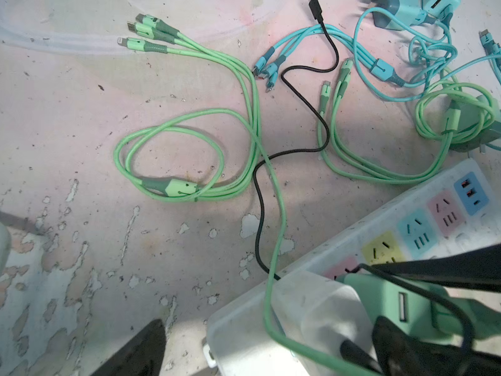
Would the green USB charger plug @ (x=394, y=302) survive a crop that discards the right half of the image? Answer: No.
If the camera photo were rotated 360 degrees, which side of the green USB charger plug @ (x=394, y=302) would the white adapter @ (x=316, y=312) appear on: left or right? Answer: Left.
